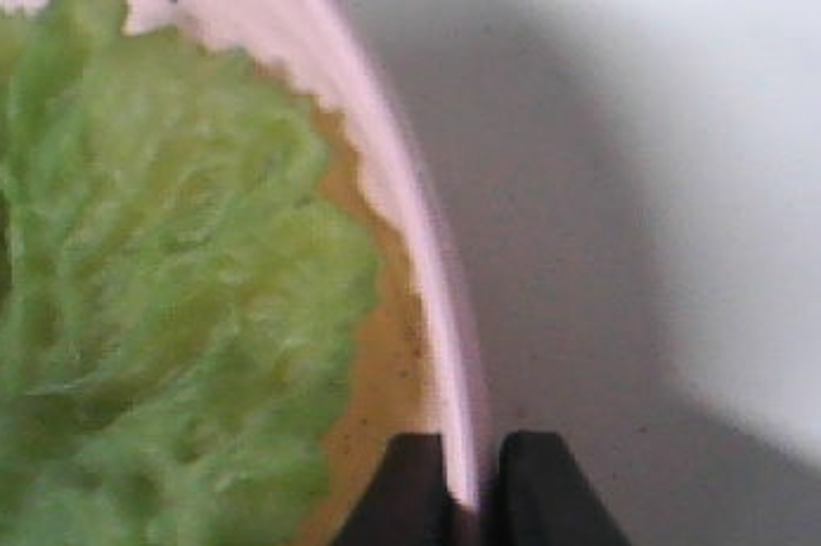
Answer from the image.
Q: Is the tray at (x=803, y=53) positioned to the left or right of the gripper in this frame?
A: right
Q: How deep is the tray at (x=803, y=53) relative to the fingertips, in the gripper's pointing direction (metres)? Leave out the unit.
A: 0.069
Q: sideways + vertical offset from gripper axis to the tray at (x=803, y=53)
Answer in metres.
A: 0.048 right, then 0.033 up
